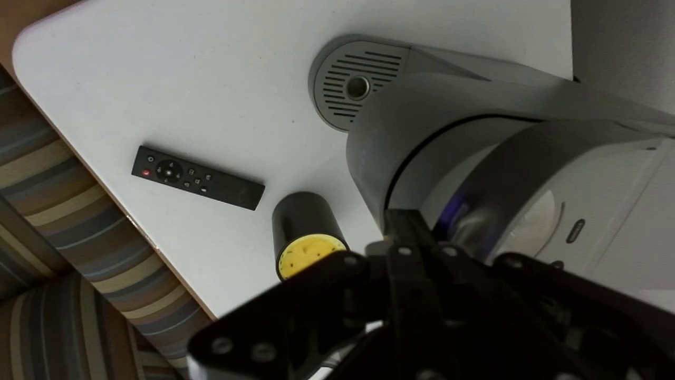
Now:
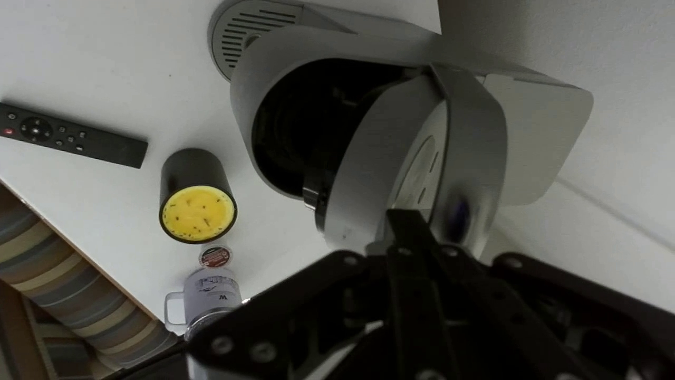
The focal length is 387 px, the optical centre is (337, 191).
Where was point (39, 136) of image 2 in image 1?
[171, 177]
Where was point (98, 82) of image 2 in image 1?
[228, 128]
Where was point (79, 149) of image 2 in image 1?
[203, 190]
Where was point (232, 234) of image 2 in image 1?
hidden
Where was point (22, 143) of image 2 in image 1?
[156, 184]
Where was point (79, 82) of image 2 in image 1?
[211, 127]
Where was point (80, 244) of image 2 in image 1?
[190, 280]
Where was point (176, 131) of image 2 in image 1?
[291, 175]
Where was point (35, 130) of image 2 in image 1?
[168, 171]
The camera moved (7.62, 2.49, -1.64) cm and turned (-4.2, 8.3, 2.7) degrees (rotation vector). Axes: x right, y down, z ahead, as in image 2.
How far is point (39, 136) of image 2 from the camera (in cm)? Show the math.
In image 1: (171, 177)
Lens distortion: small
With the camera's turn undone = (171, 177) rotated by (4.2, -8.3, -2.7) degrees = (97, 156)
Disparity in x = 97 - 39 = 58 px
Pixels from centre = 97 - 337 = -240 px
Depth = (focal length · move right - pixels from centre · move ahead) / disparity = (387 · 7.62 - (-240) · (-1.64)) / 58 = (2948.94 - 393.6) / 58 = 2555.34 / 58 = 44.1 cm
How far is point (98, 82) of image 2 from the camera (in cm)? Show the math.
In image 1: (228, 128)
Lens distortion: small
With the camera's turn undone = (228, 128) rotated by (4.2, -8.3, -2.7) degrees = (158, 101)
Disparity in x = 158 - 98 = 60 px
Pixels from centre = 158 - 337 = -179 px
Depth = (focal length · move right - pixels from centre · move ahead) / disparity = (387 · 7.62 - (-179) · (-1.64)) / 60 = (2948.94 - 293.56) / 60 = 2655.38 / 60 = 44.3 cm
